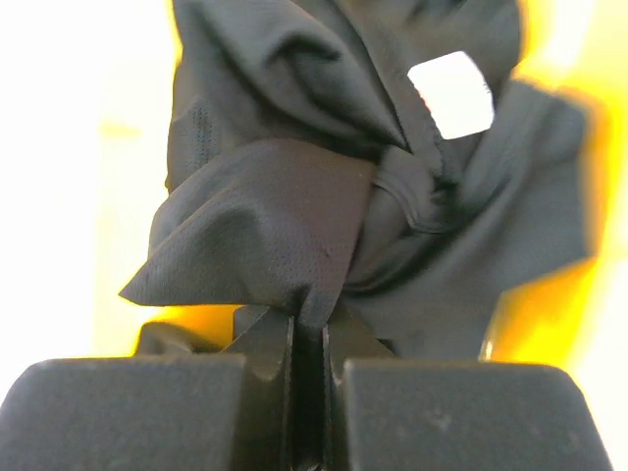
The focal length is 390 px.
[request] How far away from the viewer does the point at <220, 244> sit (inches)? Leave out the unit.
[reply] 4.2
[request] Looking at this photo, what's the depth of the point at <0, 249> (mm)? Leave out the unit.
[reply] 233
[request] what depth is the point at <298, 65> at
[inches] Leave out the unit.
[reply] 6.3
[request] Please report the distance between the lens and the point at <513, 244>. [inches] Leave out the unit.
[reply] 7.5
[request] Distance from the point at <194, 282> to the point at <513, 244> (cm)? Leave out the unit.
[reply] 15.6
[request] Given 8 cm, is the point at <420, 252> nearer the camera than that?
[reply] no
